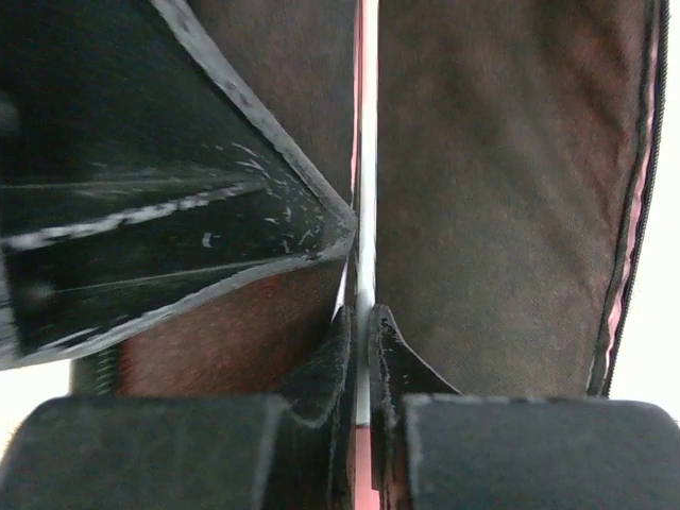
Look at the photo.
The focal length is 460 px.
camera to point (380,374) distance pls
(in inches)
about 3.5 inches
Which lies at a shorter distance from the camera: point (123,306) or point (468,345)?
point (123,306)
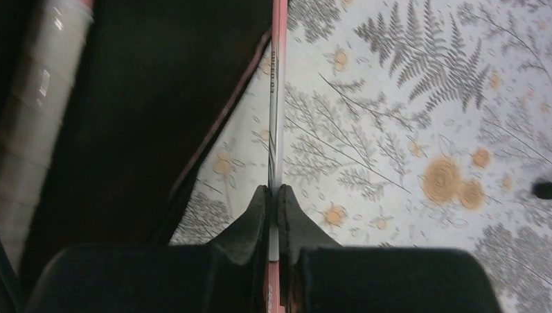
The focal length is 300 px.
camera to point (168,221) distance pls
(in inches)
about 8.5 inches
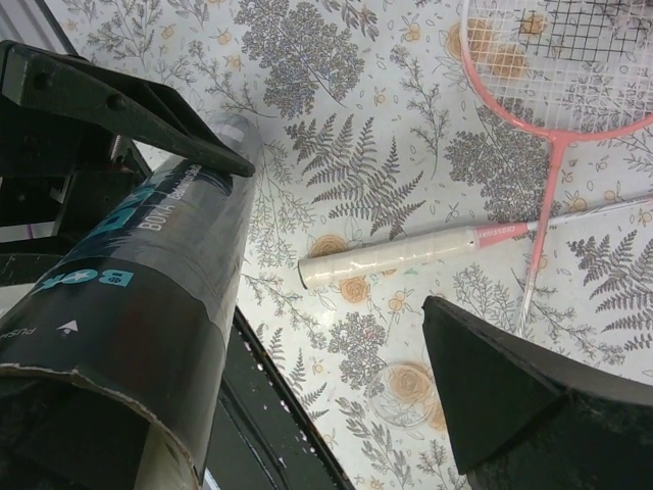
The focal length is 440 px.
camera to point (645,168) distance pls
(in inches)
about 15.4 inches
